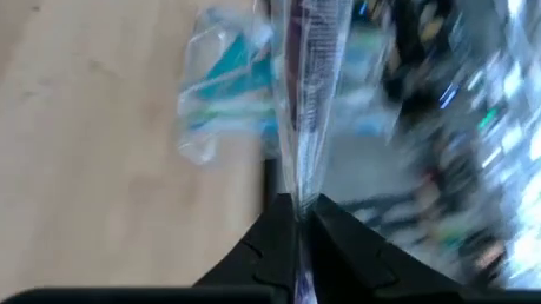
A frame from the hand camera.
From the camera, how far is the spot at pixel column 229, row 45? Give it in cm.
37.3 centimeters
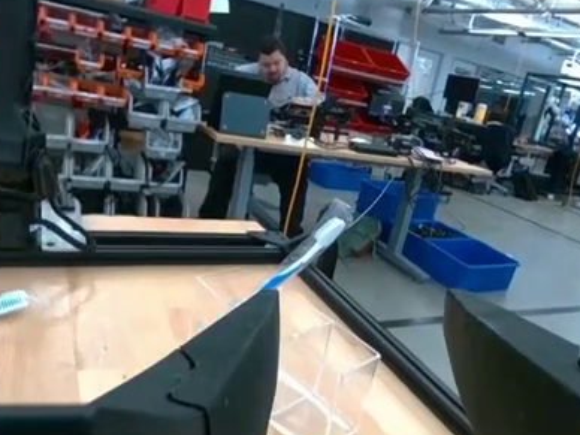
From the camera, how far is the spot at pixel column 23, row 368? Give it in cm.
41.4 centimeters
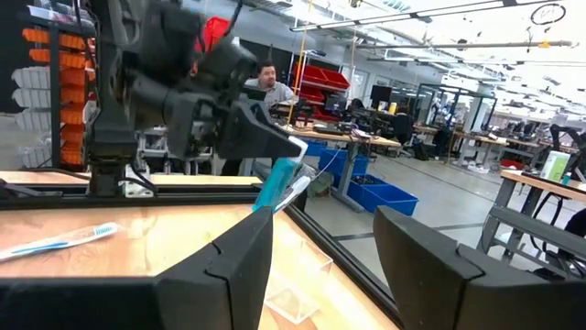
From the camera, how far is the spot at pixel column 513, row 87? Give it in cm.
518.9 centimeters
